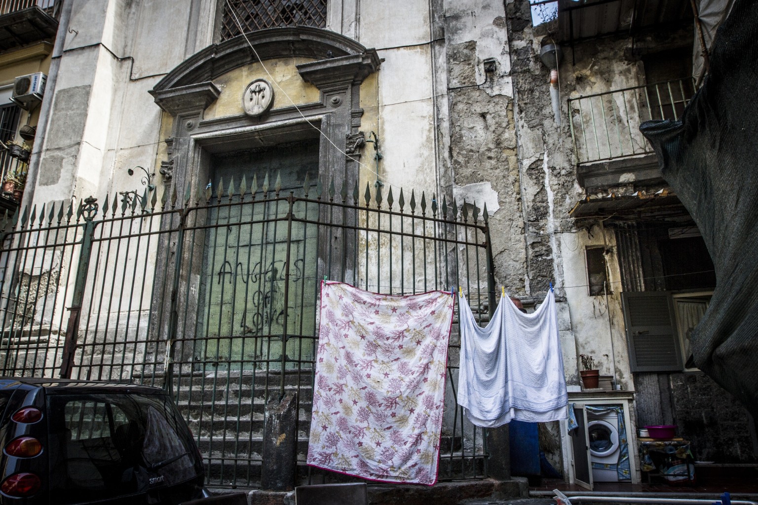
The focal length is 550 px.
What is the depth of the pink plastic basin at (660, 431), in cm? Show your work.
Edges: (645, 427), (676, 426)
Physical size ≈ 32.9 cm
Size in the image = √((676 − 645)² + (427 − 426)²) = 31 px
Distance = focal length × physical size ÷ size in the image = 550 × 32.9 ÷ 31 = 583.7 cm
